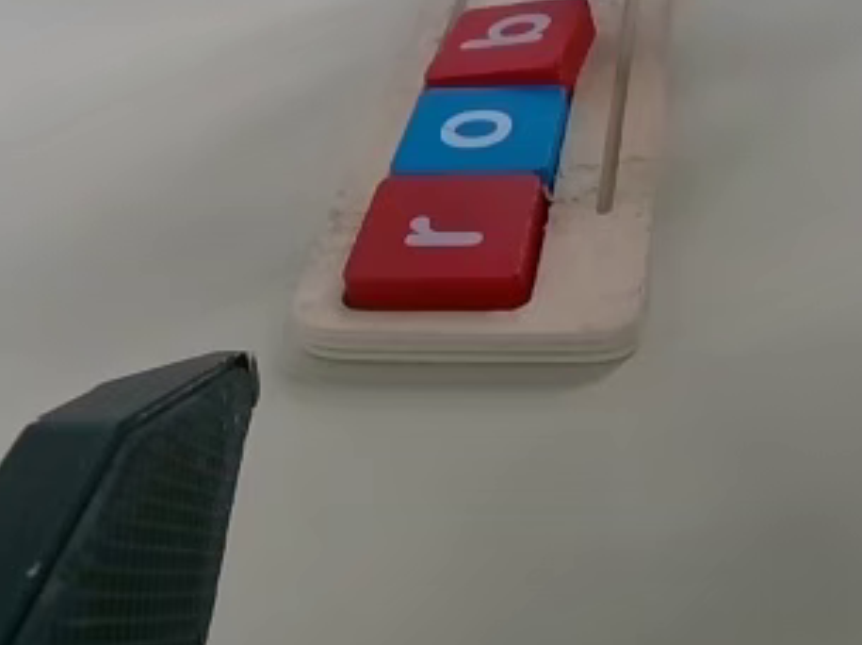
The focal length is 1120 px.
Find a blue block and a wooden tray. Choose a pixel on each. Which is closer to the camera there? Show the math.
Blue block: at (470, 131), depth: about 23.2 cm
Wooden tray: at (583, 315), depth: about 19.4 cm
Comparison: 19.4 < 23.2
Answer: wooden tray
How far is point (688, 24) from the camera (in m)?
0.278
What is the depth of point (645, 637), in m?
0.149
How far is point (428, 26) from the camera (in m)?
0.291
